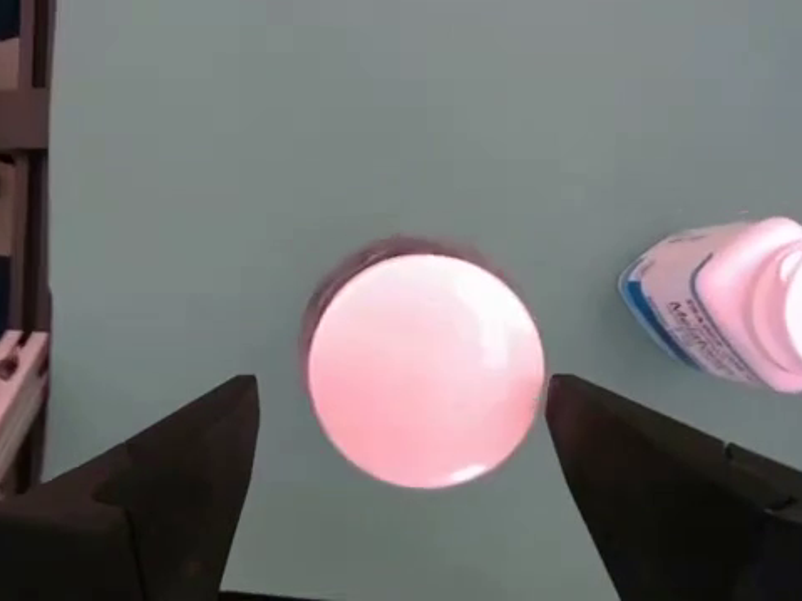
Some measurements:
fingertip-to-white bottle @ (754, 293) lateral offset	10cm to the right
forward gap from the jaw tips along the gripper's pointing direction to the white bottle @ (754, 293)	4cm
